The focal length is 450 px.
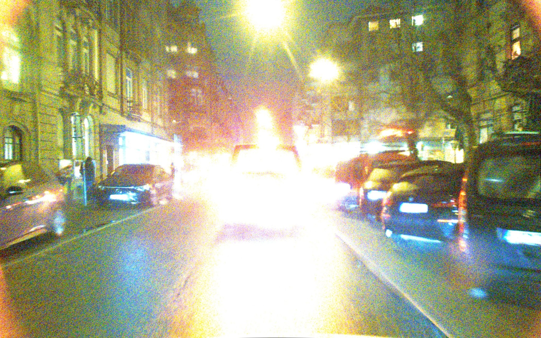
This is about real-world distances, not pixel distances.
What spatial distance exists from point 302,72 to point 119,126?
35.0 ft

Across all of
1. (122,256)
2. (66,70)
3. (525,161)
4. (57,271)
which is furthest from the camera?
(66,70)

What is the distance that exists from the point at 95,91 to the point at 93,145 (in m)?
2.46

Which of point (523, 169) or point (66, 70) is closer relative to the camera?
point (523, 169)

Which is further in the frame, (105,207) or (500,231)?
(105,207)

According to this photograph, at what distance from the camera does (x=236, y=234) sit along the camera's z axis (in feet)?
32.6

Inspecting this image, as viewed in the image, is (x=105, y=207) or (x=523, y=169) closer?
(x=523, y=169)

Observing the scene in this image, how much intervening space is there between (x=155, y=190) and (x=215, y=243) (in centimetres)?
775

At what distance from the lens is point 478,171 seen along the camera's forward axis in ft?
16.9

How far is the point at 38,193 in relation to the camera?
833 cm

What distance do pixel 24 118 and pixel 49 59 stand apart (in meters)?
2.71

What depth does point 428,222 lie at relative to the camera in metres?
7.53

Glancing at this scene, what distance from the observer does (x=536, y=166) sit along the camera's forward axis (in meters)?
4.74

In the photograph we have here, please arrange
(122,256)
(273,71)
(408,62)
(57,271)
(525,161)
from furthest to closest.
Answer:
1. (273,71)
2. (408,62)
3. (122,256)
4. (57,271)
5. (525,161)

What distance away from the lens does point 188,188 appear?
28616 mm

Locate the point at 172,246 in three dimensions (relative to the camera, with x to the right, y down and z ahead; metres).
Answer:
(-1.90, 1.42, 8.46)

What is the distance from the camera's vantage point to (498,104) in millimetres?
23242

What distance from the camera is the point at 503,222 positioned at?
482 centimetres

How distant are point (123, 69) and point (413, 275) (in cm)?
2311

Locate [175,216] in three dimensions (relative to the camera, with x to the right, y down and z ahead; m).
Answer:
(-3.07, 1.46, 14.03)

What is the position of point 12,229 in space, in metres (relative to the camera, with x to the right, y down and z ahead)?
(-4.22, 0.97, 7.31)

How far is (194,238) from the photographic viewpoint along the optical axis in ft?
31.5

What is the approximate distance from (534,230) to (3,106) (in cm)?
1454
